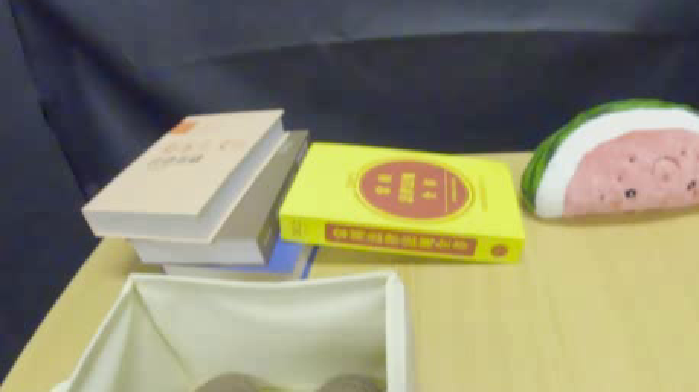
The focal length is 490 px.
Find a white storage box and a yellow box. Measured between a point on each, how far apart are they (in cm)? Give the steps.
White storage box: at (299, 331), depth ~ 30.4 cm
Yellow box: at (386, 202), depth ~ 53.9 cm
Difference in the image plane ~ 11.0 cm
Depth difference = 53.9 - 30.4 = 23.5 cm
Total distance = sqrt(difference in the image plane**2 + depth difference**2) = sqrt(11.0**2 + 23.5**2) = 25.9 cm
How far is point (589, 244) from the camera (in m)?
0.545
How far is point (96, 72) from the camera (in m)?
0.761
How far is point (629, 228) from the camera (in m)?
0.569
